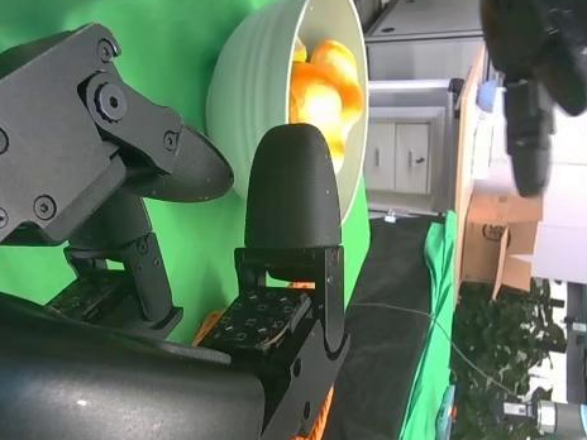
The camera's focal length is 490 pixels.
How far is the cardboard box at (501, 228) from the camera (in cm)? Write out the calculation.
Real size ≈ 42.0 cm
Opposite edges: (492, 283), (508, 193)
Size in pixels = √((508 - 492)² + (283 - 193)²) = 91 px
Distance from the camera = focal length × real size / size in pixels = 490 × 42.0 / 91 = 226.2 cm
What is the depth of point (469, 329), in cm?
415.9
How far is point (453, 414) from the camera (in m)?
1.736
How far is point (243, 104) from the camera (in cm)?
34.6
